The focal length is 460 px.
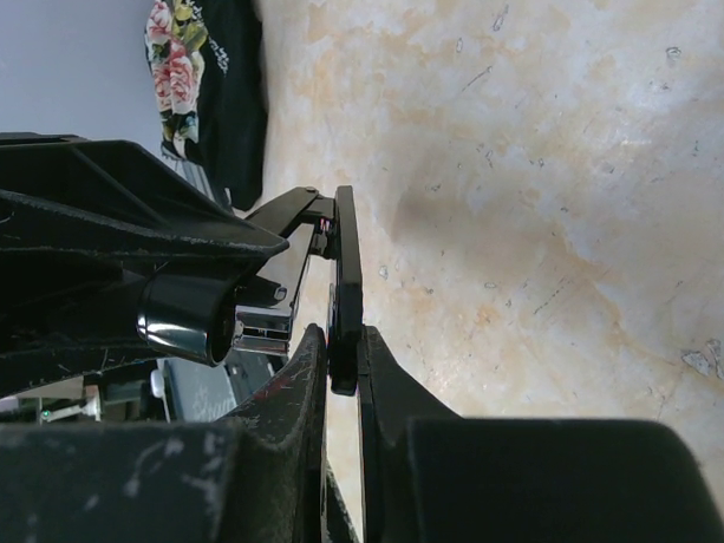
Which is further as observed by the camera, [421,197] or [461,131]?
[421,197]

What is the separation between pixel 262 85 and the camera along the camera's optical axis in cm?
44.2

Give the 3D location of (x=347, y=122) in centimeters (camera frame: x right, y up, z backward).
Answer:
(-1.0, 10.0, -31.1)

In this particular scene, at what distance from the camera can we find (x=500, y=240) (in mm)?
205

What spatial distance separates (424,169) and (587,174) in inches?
3.71

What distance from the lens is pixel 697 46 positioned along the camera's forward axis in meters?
0.137

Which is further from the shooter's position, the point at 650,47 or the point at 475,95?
the point at 475,95

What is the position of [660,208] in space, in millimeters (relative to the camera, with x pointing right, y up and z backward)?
(96, 20, -148)

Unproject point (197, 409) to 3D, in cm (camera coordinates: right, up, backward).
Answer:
(-25.2, -21.1, -70.8)

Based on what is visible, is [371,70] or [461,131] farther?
[371,70]

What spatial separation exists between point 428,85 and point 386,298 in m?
0.122

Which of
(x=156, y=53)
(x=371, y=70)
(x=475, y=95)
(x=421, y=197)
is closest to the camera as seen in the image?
(x=475, y=95)

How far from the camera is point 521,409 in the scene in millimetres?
198

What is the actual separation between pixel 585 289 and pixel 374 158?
156 millimetres

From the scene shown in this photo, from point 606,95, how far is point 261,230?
13.0 centimetres

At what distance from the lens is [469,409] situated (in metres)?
0.225

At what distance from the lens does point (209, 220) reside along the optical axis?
0.161 meters

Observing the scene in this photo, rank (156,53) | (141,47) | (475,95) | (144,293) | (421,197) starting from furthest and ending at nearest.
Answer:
(141,47) → (156,53) → (421,197) → (475,95) → (144,293)

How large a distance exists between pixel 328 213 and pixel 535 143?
95 mm

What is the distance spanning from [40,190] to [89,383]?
332.9 centimetres

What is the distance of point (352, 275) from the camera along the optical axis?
0.138 meters

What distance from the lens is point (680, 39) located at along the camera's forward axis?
0.140 meters

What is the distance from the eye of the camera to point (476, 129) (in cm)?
21.4
